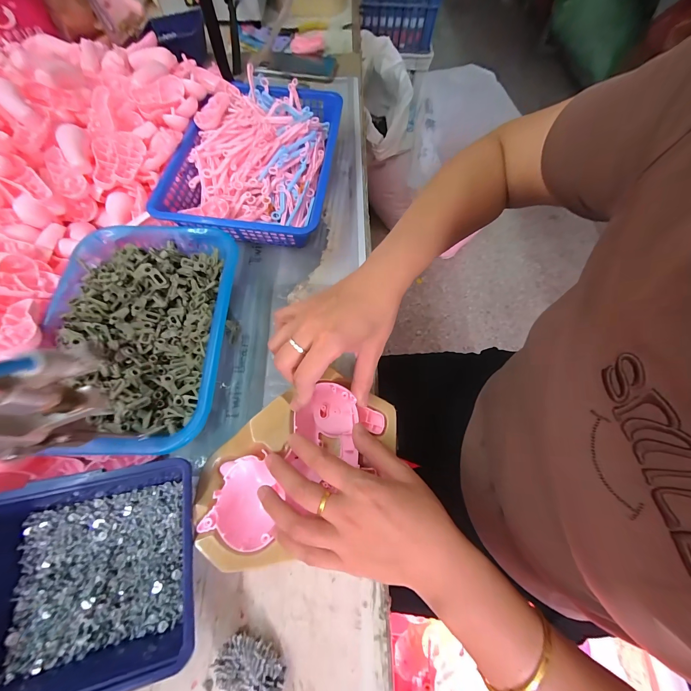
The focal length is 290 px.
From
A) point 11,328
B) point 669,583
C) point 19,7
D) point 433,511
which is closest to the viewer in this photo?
point 669,583

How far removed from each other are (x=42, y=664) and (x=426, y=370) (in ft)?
1.770

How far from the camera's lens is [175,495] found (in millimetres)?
275

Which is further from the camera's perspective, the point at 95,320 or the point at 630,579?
the point at 95,320

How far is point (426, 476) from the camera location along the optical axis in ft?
1.654

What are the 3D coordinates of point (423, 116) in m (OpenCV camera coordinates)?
(0.258, -0.763, 0.970)

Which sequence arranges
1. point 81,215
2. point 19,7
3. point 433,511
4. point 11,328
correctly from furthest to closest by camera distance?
point 19,7
point 81,215
point 11,328
point 433,511

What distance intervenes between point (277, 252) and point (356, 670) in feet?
1.478

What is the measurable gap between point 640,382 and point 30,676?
45.9 centimetres

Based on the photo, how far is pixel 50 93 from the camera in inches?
14.48

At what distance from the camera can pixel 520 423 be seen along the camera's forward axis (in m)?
0.269

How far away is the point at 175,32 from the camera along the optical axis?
548mm

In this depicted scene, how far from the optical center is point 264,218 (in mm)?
413

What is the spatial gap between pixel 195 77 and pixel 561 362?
58.1 cm

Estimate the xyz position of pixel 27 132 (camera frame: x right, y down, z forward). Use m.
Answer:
(-0.380, -0.254, 0.349)

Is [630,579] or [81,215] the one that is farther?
[81,215]

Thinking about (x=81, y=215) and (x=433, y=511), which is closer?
(x=433, y=511)

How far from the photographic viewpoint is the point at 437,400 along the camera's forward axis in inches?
21.36

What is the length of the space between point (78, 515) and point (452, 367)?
529 mm

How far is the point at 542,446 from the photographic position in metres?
0.235

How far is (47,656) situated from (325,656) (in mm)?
213

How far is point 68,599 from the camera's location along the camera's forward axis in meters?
0.239

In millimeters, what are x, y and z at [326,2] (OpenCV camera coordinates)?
(-41, -750, 637)
